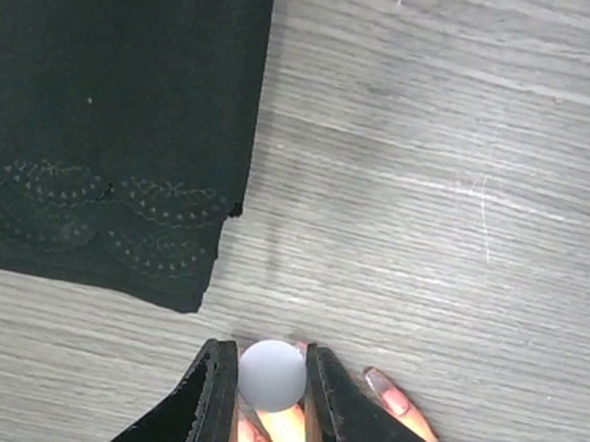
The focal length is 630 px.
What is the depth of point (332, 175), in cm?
19.9
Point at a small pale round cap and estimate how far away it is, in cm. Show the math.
Pixel: (272, 365)
Opposite edges: (272, 339), (272, 411)
Size in pixels = 411 - 339 = 72 px
Actual size ≈ 1.7 cm
Depth = focal length × actual size / size in pixels = 630 × 1.7 / 72 = 14.9 cm
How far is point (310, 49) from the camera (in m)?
0.182
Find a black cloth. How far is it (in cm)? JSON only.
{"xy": [21, 78], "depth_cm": 17.7}
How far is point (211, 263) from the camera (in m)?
0.196
